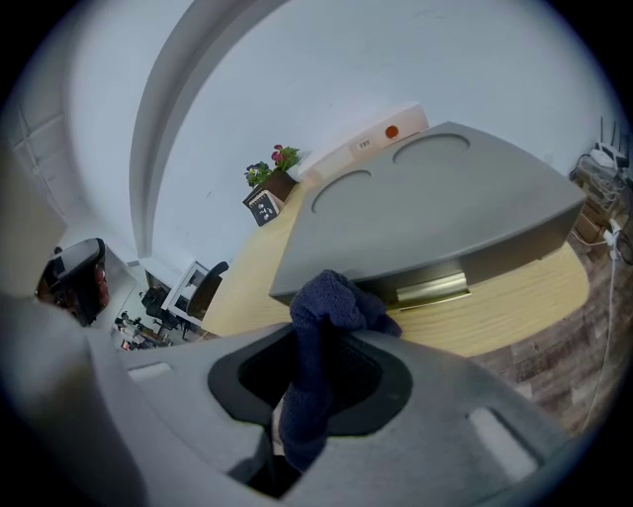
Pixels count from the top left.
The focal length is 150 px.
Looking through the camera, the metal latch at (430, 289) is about 0.069 m away.
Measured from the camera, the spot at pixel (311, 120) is 0.427 m away.
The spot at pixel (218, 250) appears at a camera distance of 1.120 m.
